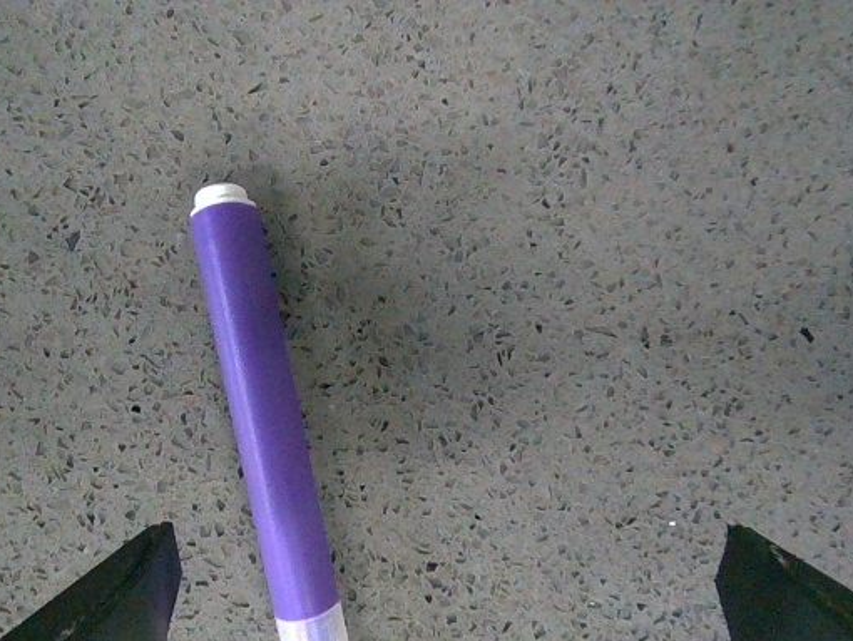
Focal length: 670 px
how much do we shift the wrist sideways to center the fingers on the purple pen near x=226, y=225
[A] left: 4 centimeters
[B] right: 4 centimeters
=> A
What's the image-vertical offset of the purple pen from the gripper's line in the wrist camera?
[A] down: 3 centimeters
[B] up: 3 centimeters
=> B
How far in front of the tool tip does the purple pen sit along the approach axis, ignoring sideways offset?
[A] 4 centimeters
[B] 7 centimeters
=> B
